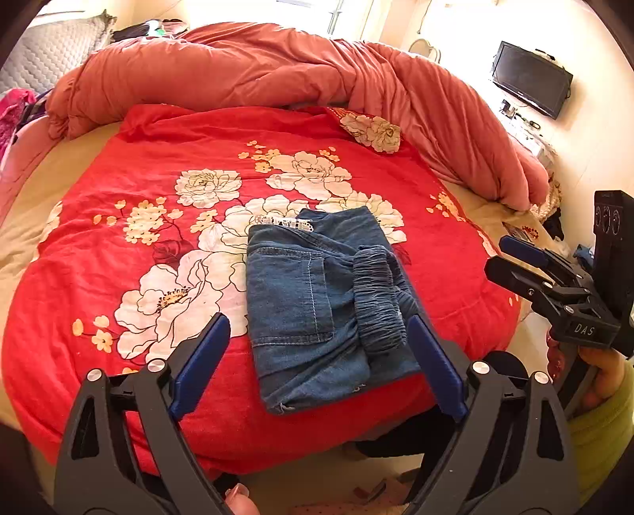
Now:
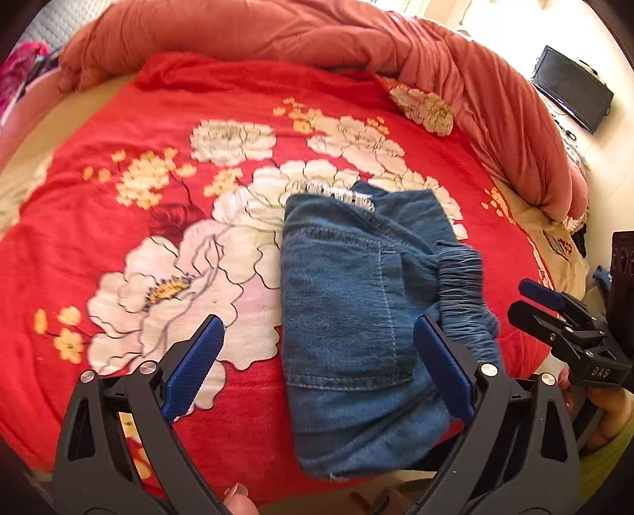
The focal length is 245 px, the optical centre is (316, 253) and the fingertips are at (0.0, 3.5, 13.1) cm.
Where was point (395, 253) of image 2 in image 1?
[321, 258]
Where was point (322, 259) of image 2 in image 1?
[270, 267]
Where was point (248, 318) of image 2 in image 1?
[227, 311]
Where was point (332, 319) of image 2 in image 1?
[275, 302]
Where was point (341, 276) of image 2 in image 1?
[282, 276]
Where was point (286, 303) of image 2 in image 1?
[248, 297]
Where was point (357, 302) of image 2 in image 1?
[291, 290]
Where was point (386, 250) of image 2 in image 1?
[315, 257]
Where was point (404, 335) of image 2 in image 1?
[322, 308]
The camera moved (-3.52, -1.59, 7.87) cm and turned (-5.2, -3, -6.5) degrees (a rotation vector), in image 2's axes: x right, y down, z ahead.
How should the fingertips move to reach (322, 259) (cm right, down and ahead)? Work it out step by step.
Same point in image 1: (270, 267)
Lens distortion: small
Corrected for the turn = (270, 267) rotated by (5.2, 3, 6.5) degrees = (283, 240)
Parallax in x = 283 - 322 = -39 px
Pixels from centre = 283 - 316 = -33 px
Depth = (focal length * move right - pixels from centre * move ahead) / parallax = (245 * (-3.52) - (-33) * 7.87) / (-39) = (-862.4 - (-259.71)) / (-39) = -602.69 / (-39) = 15.5 cm
Right of the camera = (x - centre x) * depth / focal length = (322 - 316) * 15.5 / 245 = 0.4 cm
Down from the camera = (y - centre y) * depth / focal length = (259 - 253) * 15.5 / 245 = 0.4 cm
Offset = (right, down, depth) - fingertips = (0.4, 0.4, 15.5) - (0.0, 3.5, 13.1) = (0.4, -3.1, 2.4) cm
Between the fingers? no
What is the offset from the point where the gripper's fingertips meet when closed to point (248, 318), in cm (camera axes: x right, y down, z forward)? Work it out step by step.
Same point in image 1: (227, 311)
Lens distortion: small
Corrected for the turn = (227, 311) rotated by (5.2, 3, 6.5) degrees = (238, 278)
Parallax in y = 278 - 318 = -40 px
Pixels from centre = 278 - 253 = 25 px
Depth = (focal length * move down - pixels from centre * move ahead) / parallax = (245 * (-1.59) - 25 * 7.87) / (-40) = (-389.55 - 196.75) / (-40) = -586.3 / (-40) = 14.7 cm
Right of the camera ~ -4.3 cm
Down from the camera ~ 4.1 cm
Offset = (right, down, depth) - fingertips = (-4.3, 4.1, 14.7) - (0.0, 3.5, 13.1) = (-4.3, 0.6, 1.6) cm
Between the fingers? maybe
